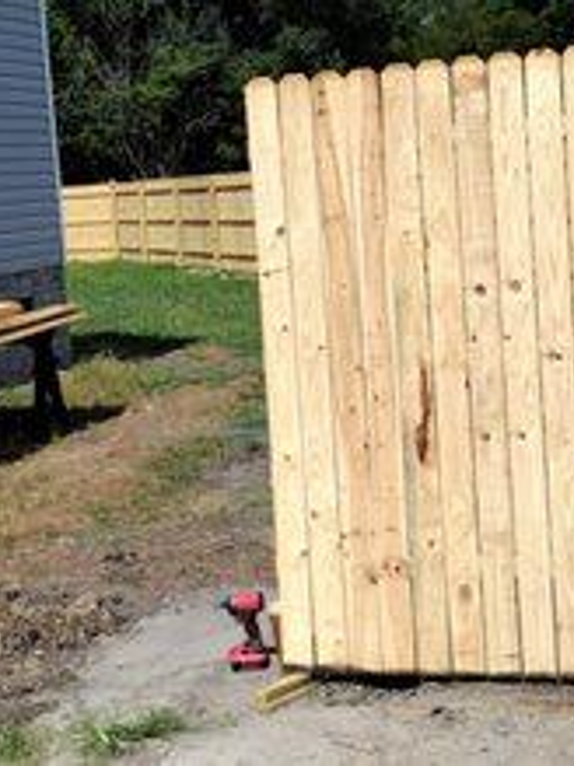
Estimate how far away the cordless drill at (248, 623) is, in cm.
564.1
